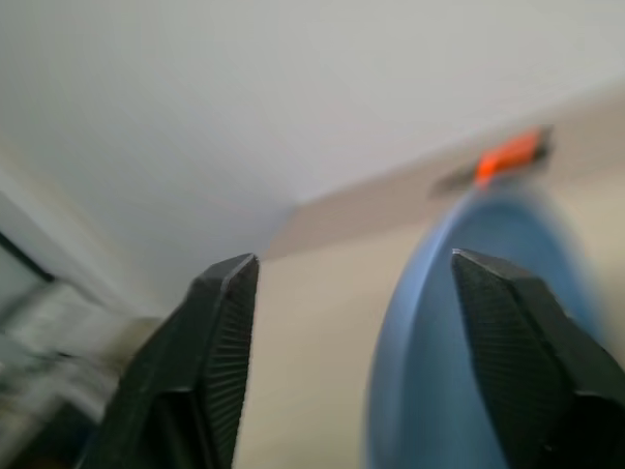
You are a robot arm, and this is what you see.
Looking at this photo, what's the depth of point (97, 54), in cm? Roughly 82.3 cm.
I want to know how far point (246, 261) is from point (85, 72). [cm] Roughly 97.2 cm.
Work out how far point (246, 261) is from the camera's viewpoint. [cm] Roughly 9.1 cm.
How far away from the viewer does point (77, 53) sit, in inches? Roughly 33.2 in.
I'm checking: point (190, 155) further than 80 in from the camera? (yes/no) No.
